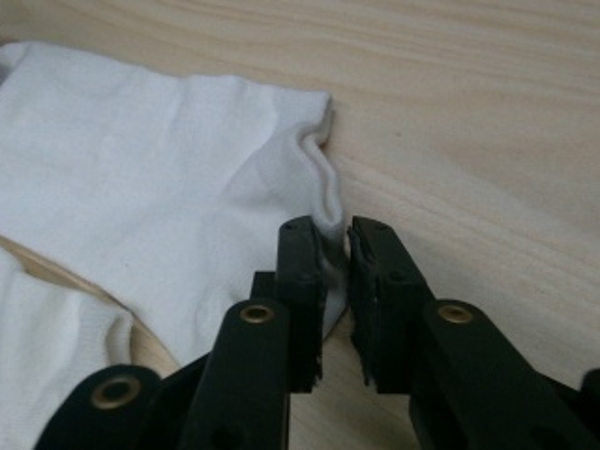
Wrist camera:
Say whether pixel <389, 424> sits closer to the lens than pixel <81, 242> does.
yes

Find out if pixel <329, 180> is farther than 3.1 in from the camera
yes

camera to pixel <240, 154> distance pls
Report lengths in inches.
4.8 in from the camera.

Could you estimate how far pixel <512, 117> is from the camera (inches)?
Looks like 4.8 in.

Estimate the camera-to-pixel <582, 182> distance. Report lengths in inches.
About 4.4 in from the camera.

